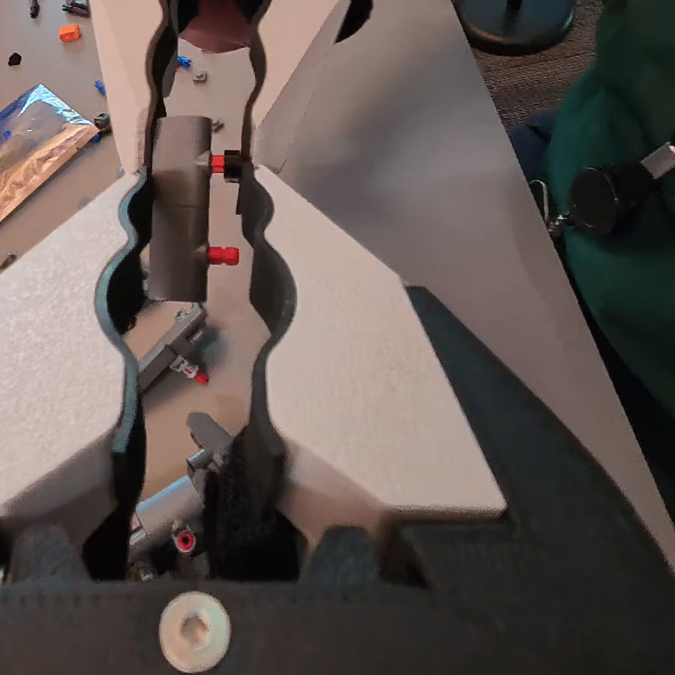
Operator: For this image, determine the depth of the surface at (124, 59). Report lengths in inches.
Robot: The depth is 5.3 inches.
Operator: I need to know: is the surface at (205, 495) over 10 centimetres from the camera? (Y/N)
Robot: Y
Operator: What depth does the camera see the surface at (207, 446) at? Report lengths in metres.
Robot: Around 0.245 metres.
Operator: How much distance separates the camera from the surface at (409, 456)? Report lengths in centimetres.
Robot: The depth is 7.5 centimetres.
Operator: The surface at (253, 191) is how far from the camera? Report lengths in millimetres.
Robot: I'd say 118 millimetres.
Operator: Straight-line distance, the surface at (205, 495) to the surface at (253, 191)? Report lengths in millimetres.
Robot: 153 millimetres or so.
